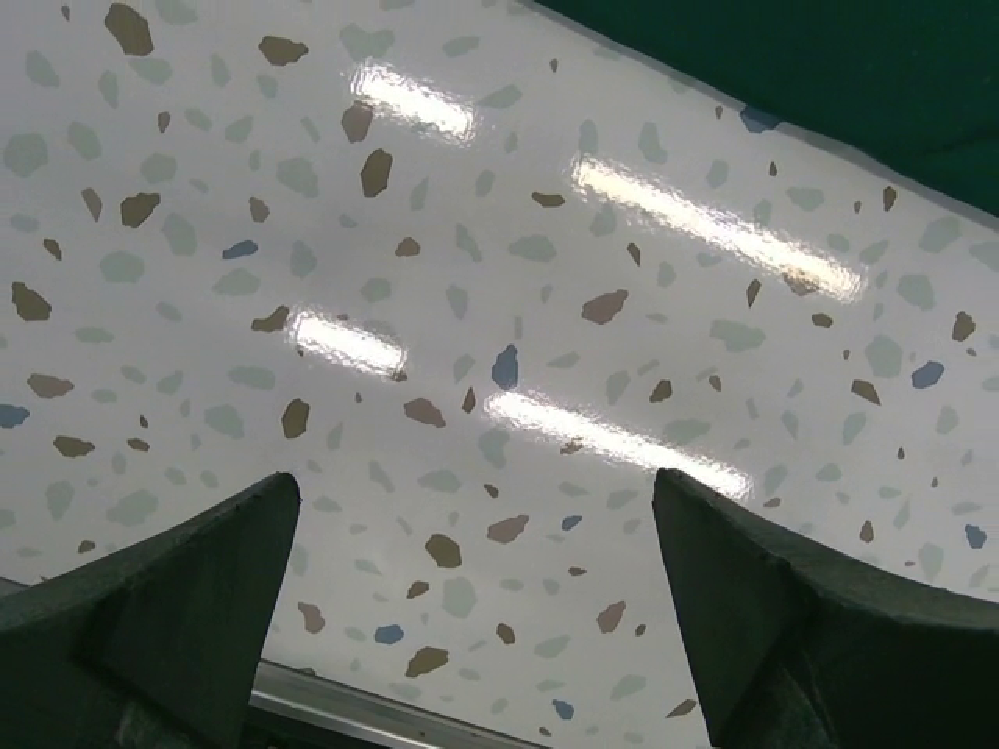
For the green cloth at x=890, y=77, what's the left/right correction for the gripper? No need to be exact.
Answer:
163 mm to the right.
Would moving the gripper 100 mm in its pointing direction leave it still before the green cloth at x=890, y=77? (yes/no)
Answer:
Yes.
